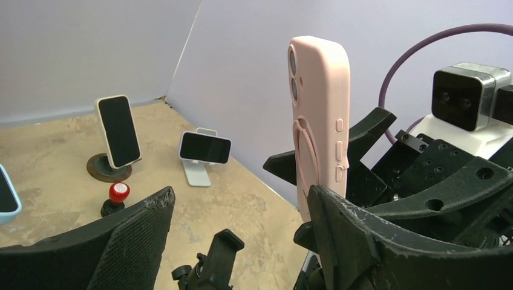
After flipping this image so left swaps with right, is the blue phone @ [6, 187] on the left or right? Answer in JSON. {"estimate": "right"}
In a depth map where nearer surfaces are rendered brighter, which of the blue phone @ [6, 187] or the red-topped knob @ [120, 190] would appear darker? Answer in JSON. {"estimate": "the red-topped knob"}
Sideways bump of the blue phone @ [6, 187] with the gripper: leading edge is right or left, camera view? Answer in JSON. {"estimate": "left"}
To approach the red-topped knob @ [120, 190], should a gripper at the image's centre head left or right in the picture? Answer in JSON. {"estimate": "left"}
